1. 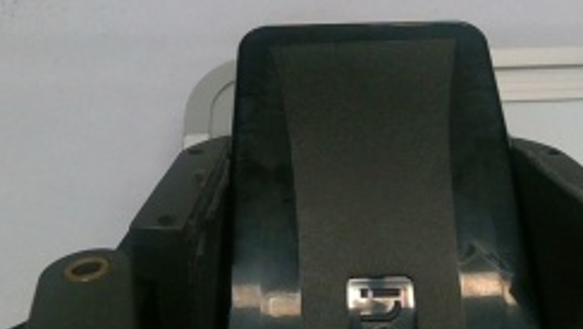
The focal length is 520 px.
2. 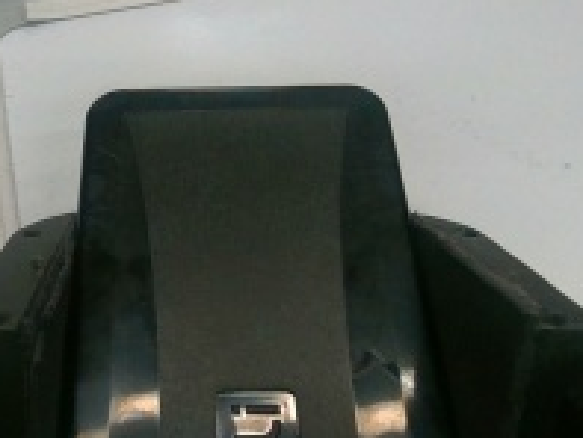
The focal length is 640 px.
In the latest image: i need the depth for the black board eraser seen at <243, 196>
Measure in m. 0.095 meters.
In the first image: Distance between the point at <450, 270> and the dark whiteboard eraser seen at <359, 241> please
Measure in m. ~0.015 meters
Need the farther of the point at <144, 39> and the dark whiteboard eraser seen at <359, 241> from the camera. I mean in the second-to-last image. It would be the point at <144, 39>.
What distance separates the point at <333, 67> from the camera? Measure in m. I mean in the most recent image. It's about 0.157 meters away.
